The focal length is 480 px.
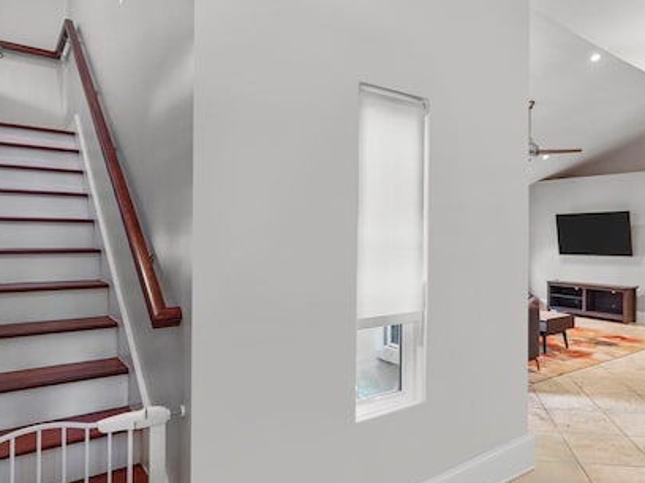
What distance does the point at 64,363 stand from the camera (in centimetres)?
247

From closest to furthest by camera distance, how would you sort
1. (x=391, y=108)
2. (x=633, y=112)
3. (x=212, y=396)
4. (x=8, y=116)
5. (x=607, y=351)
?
(x=212, y=396)
(x=391, y=108)
(x=8, y=116)
(x=607, y=351)
(x=633, y=112)

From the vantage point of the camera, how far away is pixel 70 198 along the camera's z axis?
3.38m

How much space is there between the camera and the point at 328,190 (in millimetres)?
2034

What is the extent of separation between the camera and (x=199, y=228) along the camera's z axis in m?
1.76

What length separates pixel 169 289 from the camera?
2022 mm

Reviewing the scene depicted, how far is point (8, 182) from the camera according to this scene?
133 inches

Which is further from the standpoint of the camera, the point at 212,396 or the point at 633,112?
the point at 633,112

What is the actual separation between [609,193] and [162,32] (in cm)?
856

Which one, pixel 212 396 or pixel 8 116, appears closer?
pixel 212 396

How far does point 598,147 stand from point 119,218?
26.7ft

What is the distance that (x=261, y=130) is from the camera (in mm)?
1880

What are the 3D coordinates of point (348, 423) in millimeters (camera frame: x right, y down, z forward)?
(123, 794, 2113)

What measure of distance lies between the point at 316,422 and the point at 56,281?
179 centimetres

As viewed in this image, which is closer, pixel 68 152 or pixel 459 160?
pixel 459 160

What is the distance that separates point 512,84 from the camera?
2.68 m

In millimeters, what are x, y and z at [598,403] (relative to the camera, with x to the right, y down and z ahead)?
(2383, 1400, 3906)

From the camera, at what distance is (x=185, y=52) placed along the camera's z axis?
1.83m

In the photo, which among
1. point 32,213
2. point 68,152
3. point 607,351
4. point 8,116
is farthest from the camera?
point 607,351

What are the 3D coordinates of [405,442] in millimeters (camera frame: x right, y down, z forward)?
(405, 961, 2281)

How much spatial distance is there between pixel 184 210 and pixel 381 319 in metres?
1.01

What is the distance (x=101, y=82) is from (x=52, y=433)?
2.23 metres

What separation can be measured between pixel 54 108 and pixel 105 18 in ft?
6.87
